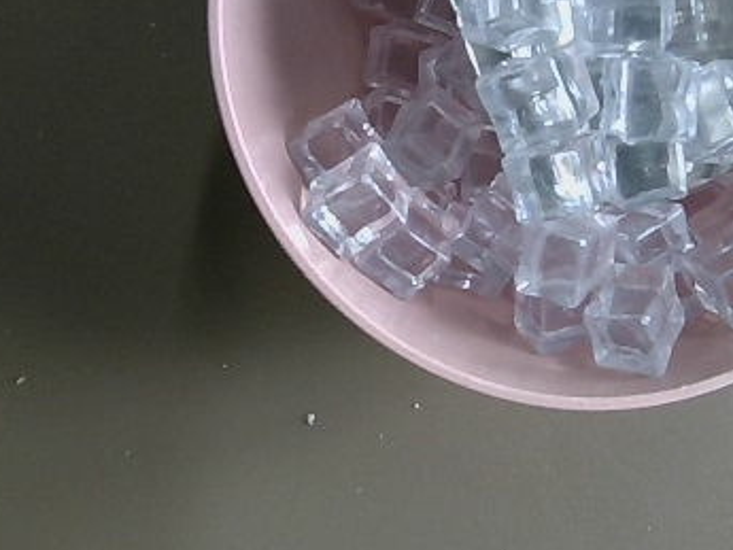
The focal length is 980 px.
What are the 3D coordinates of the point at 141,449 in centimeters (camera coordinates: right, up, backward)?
(-7.6, -5.9, -34.4)

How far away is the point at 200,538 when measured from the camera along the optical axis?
1.133 ft

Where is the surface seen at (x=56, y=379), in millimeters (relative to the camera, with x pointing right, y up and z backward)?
(-104, -35, -343)

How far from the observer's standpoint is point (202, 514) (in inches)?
13.59

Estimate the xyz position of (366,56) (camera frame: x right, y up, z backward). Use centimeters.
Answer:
(0.0, 7.2, -32.4)

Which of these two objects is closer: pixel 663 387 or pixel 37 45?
pixel 663 387

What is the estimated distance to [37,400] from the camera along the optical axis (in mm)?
343

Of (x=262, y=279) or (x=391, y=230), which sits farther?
(x=262, y=279)

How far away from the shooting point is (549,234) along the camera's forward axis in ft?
0.888

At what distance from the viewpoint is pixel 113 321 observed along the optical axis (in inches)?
13.48

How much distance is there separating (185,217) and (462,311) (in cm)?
10.5

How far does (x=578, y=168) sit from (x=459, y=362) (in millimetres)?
61

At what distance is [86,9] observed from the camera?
0.339 metres

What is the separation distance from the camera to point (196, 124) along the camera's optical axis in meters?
0.341

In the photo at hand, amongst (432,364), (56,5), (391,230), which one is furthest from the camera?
(56,5)

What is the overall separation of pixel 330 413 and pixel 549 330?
97mm

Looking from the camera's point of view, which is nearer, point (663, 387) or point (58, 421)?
point (663, 387)

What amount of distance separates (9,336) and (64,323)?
0.061ft

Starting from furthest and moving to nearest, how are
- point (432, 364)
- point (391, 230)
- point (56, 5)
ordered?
point (56, 5), point (391, 230), point (432, 364)

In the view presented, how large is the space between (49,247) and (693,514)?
0.245m

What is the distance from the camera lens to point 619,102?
0.830 feet

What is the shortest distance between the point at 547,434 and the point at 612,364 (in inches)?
3.43

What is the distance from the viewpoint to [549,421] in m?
0.347
